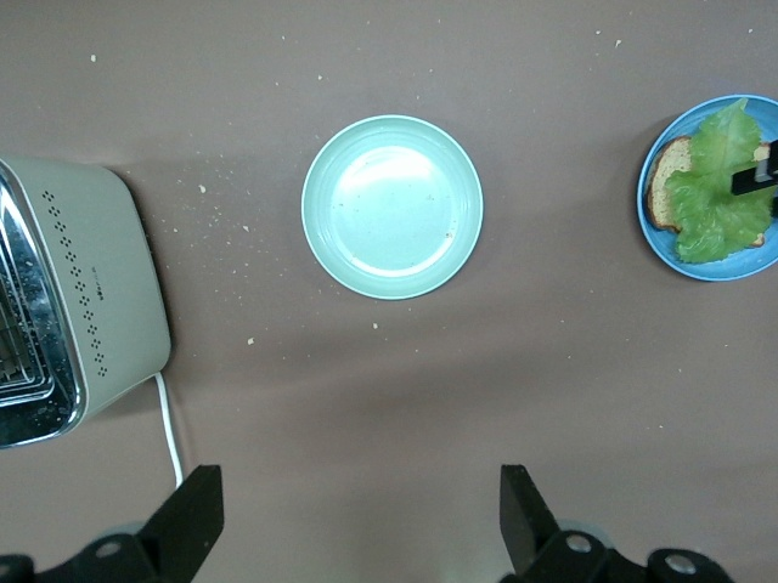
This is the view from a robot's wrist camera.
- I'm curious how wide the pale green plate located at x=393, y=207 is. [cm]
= 20.0
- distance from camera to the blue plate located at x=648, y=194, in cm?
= 51.3
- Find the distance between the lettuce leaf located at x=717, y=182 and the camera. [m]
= 0.492
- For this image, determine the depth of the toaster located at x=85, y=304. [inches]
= 16.1
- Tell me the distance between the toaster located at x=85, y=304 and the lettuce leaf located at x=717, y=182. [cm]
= 63.0
